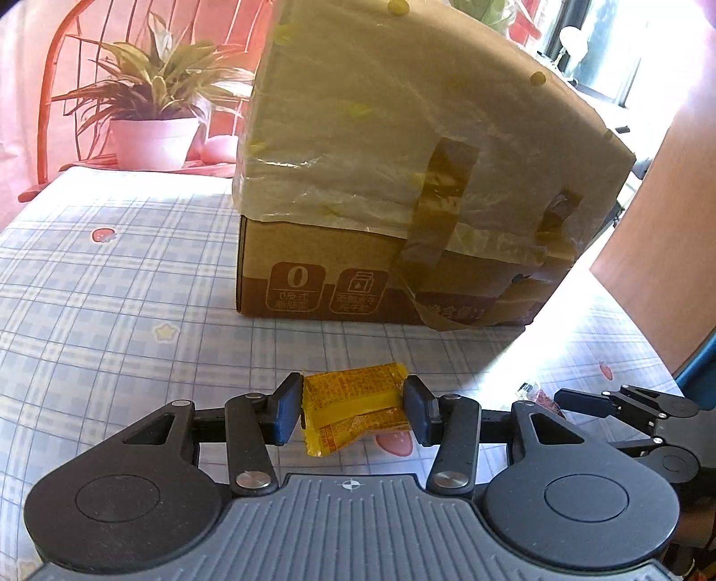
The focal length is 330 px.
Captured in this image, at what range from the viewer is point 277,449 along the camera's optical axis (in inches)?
6.88

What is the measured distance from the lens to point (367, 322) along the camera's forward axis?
262 mm

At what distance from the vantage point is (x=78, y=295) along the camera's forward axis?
19.6 cm

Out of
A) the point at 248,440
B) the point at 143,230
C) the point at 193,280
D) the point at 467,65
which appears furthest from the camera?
the point at 143,230

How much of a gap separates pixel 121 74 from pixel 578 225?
0.581 m

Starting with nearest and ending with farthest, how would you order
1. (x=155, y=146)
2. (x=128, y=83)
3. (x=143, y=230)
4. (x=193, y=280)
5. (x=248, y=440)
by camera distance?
(x=248, y=440), (x=193, y=280), (x=143, y=230), (x=128, y=83), (x=155, y=146)

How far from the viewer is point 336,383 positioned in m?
0.145

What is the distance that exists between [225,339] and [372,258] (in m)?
0.114

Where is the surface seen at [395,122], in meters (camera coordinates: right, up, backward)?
(0.021, 0.090, -0.150)

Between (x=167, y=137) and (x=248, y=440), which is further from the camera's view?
(x=167, y=137)

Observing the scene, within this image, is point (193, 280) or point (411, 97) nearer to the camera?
point (411, 97)

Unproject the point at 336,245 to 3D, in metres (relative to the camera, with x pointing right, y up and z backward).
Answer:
(-0.011, 0.033, -0.200)

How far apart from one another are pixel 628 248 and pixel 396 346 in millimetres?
611

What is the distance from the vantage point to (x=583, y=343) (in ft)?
1.166

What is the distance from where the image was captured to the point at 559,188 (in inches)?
7.77

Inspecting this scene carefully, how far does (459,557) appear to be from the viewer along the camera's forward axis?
3.8 centimetres

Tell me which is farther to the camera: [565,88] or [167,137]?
[167,137]

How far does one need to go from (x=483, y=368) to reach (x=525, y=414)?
0.197 meters

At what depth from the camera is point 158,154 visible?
0.407 metres

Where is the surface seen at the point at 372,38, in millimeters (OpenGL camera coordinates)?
(8, 120, -116)

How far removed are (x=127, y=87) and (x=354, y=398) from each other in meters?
0.503

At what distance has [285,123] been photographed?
0.463 feet

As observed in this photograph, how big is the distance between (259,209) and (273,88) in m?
0.068
